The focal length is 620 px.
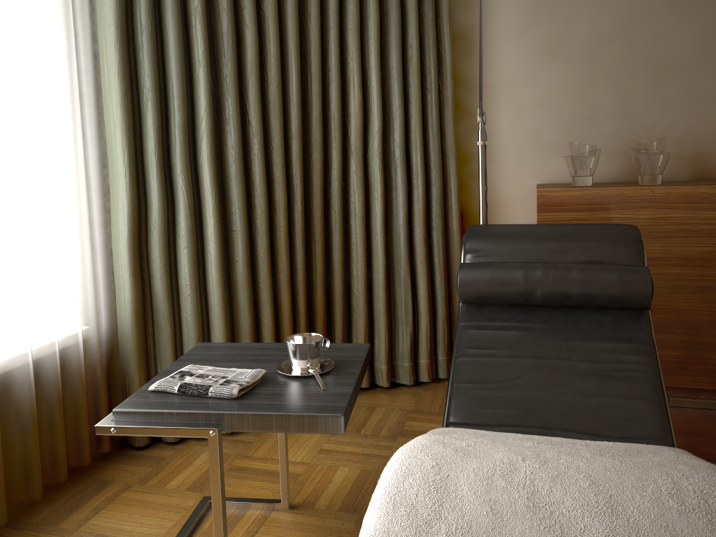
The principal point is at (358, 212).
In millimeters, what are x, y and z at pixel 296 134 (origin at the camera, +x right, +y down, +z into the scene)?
(-251, -317, 2501)

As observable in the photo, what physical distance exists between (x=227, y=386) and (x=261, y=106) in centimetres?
136

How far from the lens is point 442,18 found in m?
2.82

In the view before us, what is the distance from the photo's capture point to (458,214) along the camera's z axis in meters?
2.87

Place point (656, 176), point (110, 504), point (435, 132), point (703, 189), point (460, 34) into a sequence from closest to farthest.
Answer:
point (110, 504)
point (703, 189)
point (656, 176)
point (435, 132)
point (460, 34)

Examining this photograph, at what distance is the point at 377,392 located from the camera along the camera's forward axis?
2771mm

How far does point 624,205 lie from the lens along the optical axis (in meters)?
2.48

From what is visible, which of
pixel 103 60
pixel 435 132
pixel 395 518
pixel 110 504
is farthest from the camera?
pixel 435 132

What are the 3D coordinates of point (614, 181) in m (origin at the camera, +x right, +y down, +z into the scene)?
(1.20, -0.15, 2.89)

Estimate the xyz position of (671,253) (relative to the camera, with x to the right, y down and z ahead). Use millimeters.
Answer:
(1243, 161, 2448)

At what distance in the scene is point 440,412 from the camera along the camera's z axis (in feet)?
8.30

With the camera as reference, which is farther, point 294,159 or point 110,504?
point 294,159

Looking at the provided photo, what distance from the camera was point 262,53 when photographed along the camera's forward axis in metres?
2.44

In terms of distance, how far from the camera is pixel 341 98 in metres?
2.70

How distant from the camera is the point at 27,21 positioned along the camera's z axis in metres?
1.87

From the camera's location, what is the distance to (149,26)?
2.18m

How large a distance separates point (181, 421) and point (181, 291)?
3.35ft

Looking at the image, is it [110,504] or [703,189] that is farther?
[703,189]

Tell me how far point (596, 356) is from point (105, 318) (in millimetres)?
1659

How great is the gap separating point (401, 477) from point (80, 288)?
59.9 inches

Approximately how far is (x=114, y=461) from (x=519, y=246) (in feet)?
5.31

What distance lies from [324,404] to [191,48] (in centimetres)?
148

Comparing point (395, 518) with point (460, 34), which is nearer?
point (395, 518)
